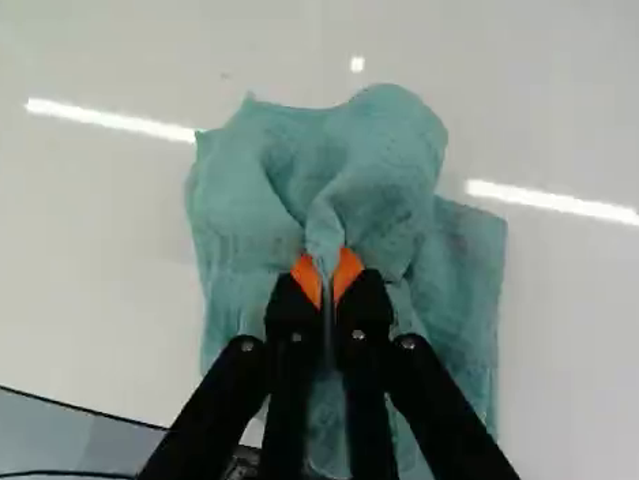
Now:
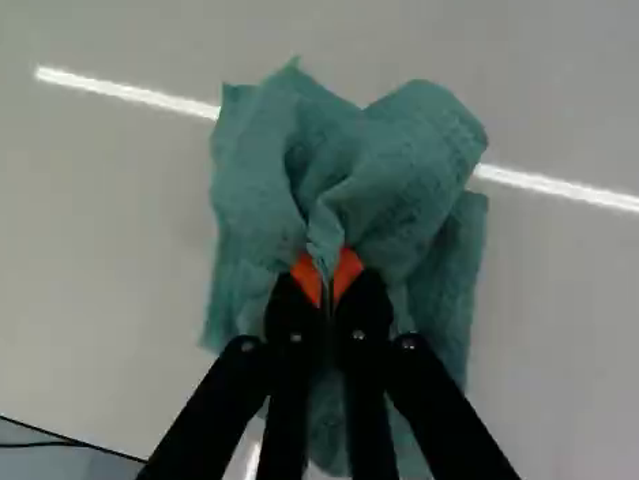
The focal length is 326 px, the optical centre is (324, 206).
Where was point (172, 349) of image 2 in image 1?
[150, 308]
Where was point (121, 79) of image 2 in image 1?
[109, 66]
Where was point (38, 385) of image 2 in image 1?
[17, 347]
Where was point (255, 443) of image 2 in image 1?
hidden
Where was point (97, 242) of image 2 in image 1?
[81, 210]
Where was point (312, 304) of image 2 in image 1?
moved
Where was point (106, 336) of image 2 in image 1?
[86, 297]
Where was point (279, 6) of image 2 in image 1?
[256, 0]
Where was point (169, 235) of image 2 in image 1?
[150, 201]
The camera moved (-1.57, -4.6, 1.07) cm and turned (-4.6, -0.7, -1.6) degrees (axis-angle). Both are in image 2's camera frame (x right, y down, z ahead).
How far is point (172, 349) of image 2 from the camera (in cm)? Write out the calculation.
Same point in image 1: (150, 308)
Lens distortion: small
Corrected for the turn = (150, 308) rotated by (4.6, 0.7, 1.6) degrees = (156, 275)
Parallax in y = 275 − 349 = -74 px
Pixels from centre = 275 − 206 = 69 px
Depth = (focal length × move down − pixels from centre × move ahead) ÷ parallax = (326 × (-4.6) − 69 × 1.07) ÷ (-74) = (-1499.6 − 73.83) ÷ (-74) = -1573.43 ÷ (-74) = 21.3 cm
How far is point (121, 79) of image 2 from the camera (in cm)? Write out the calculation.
Same point in image 1: (109, 66)
Lens distortion: small
Corrected for the turn = (109, 66) rotated by (4.6, 0.7, 1.6) degrees = (111, 29)
Parallax in y = 29 − 79 = -50 px
Pixels from centre = 29 − 206 = -177 px
Depth = (focal length × move down − pixels from centre × move ahead) ÷ parallax = (326 × (-4.6) − (-177) × 1.07) ÷ (-50) = (-1499.6 − (-189.39)) ÷ (-50) = -1310.21 ÷ (-50) = 26.2 cm
